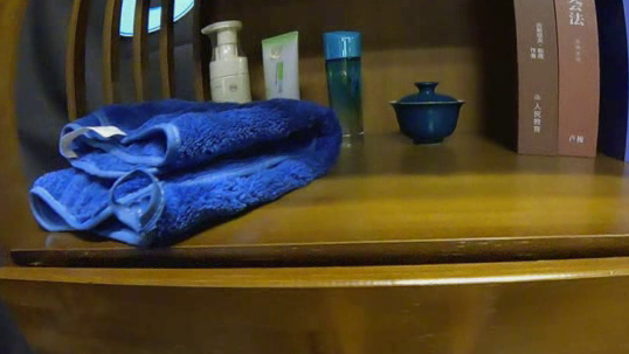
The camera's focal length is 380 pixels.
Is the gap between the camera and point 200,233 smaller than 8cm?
No

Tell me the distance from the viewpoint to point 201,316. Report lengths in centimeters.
13.5cm

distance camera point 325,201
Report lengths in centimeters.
21.0cm

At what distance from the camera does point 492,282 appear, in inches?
4.2in

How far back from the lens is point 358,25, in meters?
0.467m

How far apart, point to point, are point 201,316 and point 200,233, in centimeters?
5.7cm

